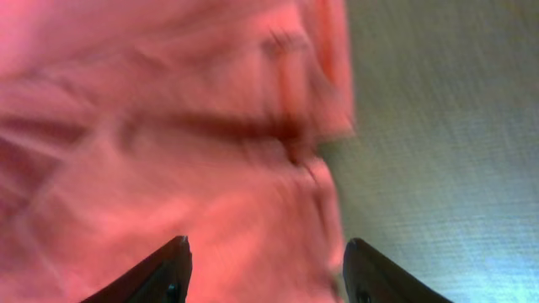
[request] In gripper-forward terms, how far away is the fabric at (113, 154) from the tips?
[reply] 9.1 cm.
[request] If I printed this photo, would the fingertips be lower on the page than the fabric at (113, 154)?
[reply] Yes.
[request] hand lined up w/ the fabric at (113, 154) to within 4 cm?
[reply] No.
